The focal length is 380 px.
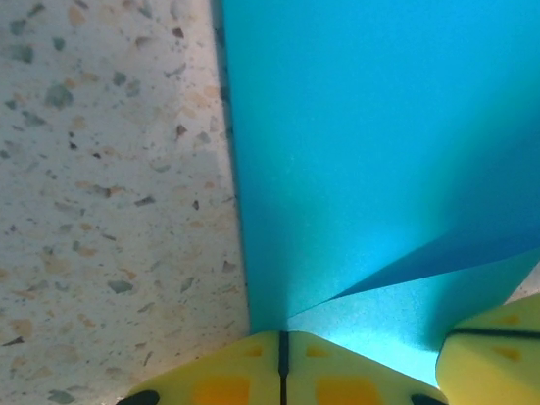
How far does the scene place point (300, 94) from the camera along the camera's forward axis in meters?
0.07

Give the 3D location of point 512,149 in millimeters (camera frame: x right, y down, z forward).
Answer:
(66, -15, 102)

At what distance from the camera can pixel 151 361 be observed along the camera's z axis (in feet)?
0.27

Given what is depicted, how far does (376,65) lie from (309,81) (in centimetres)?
1.6

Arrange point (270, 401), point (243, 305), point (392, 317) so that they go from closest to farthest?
1. point (270, 401)
2. point (243, 305)
3. point (392, 317)

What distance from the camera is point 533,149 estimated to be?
10.6cm

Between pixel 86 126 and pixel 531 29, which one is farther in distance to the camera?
pixel 531 29

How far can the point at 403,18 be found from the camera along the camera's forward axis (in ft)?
0.25

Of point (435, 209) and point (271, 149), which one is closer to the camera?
point (271, 149)

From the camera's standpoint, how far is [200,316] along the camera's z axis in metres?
0.08

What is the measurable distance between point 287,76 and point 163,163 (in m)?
0.03

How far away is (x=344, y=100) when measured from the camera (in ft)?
0.25

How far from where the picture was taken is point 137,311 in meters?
0.08

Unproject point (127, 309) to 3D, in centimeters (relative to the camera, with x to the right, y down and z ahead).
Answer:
(-2.8, 2.1, 7.5)

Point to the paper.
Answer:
[387, 123]

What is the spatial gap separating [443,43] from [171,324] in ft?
0.27

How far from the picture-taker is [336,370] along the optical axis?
0.07 metres
